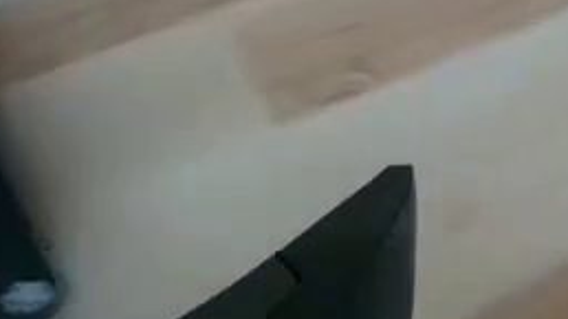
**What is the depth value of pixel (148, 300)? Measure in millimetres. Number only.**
266

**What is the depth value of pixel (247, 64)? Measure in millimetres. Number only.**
248

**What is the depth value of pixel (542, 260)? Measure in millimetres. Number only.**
266

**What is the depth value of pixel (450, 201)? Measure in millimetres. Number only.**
260

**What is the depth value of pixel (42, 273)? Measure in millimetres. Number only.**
240

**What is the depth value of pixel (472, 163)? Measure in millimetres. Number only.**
257

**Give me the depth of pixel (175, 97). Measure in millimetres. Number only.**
250

